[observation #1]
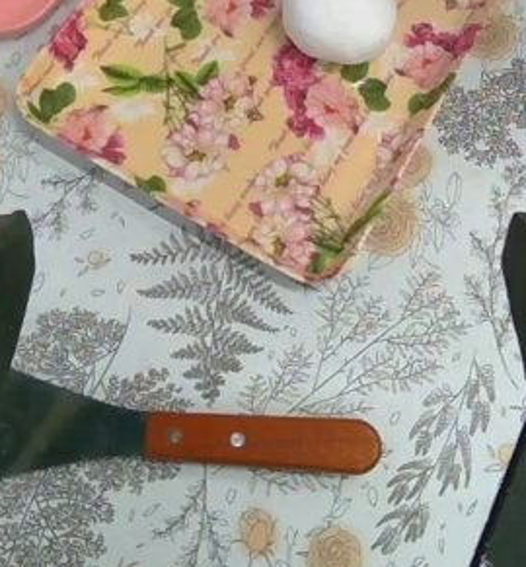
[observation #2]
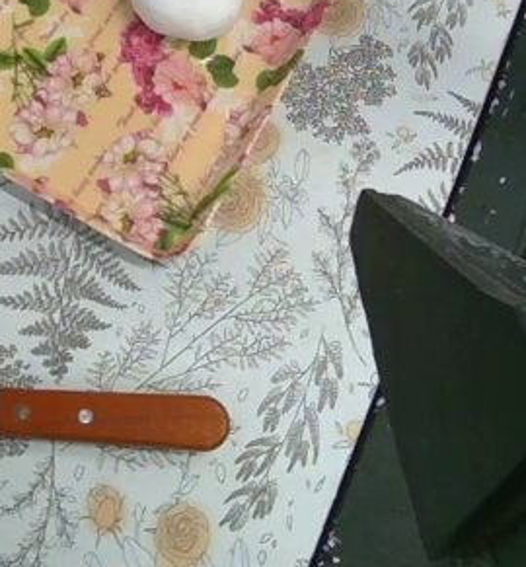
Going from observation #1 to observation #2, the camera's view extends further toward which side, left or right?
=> right
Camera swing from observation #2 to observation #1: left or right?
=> left
